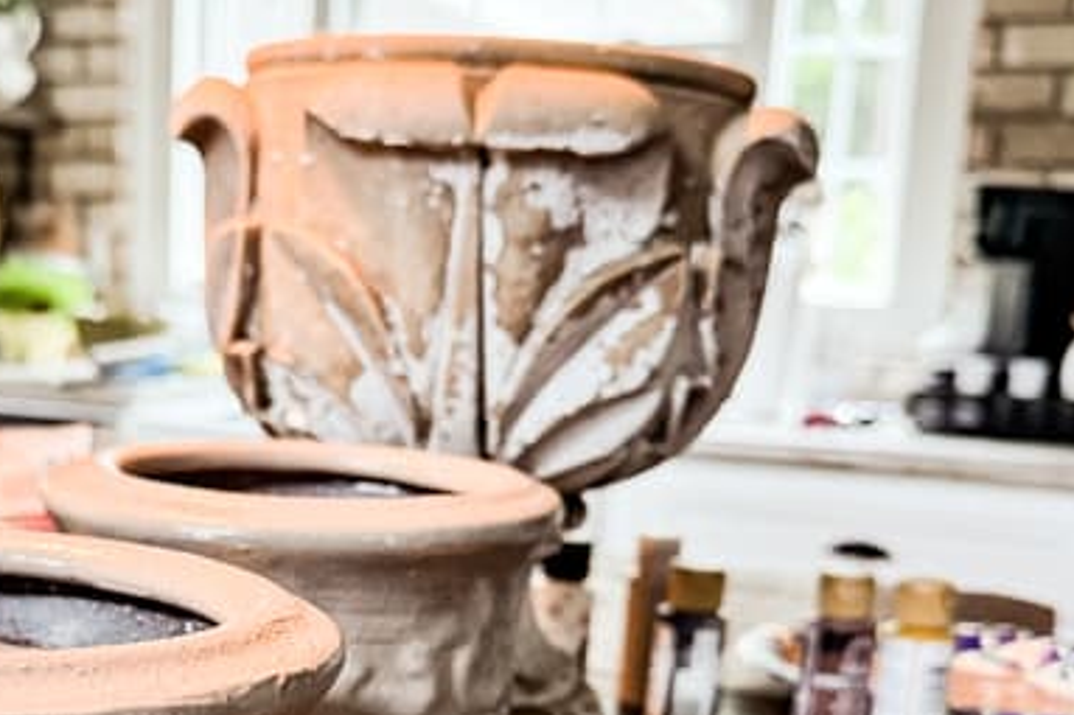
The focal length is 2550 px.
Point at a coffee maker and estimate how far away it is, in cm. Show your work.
Location: (1024, 326)
Edges: (1010, 436), (1044, 186)
Size in the image = sqrt((1044 - 1010)**2 + (436 - 186)**2) = 252 px
True size ~ 30.0 cm
Distance = focal length * true size / size in the image = 2550 * 30.0 / 252 = 303.6 cm
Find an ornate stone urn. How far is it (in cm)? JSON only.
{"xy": [494, 284], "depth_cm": 122.1}
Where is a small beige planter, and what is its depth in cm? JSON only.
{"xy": [393, 677], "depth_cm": 98.0}
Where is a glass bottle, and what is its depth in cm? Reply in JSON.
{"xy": [837, 682], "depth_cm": 139.3}
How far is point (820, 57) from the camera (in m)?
3.43
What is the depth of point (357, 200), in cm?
123.0
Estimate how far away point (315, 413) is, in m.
1.28
